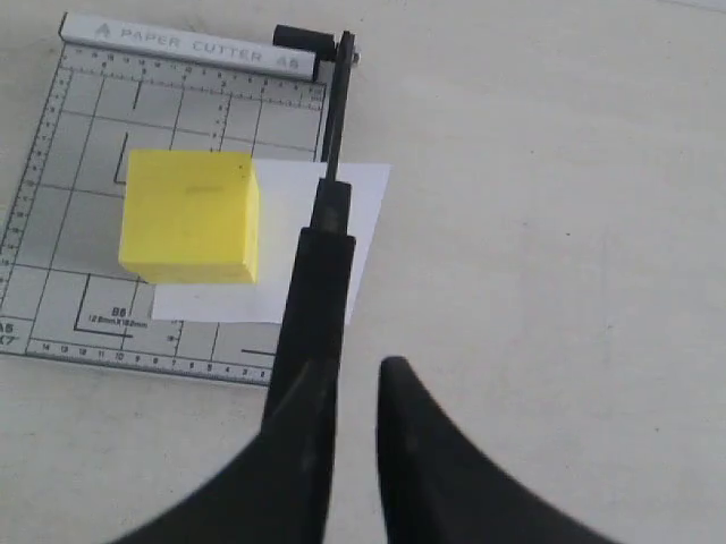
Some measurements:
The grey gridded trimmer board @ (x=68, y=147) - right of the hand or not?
no

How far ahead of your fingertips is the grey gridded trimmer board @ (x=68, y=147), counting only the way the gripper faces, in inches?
9.7 inches

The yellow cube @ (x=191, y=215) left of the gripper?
yes

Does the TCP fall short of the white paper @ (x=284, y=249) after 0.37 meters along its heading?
no

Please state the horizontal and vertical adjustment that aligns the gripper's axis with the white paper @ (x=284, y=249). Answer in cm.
4.4 centimeters to the left, then 4.6 centimeters down

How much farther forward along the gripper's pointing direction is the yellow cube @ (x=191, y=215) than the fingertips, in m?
0.165 meters

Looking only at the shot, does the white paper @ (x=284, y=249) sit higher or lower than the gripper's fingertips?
higher

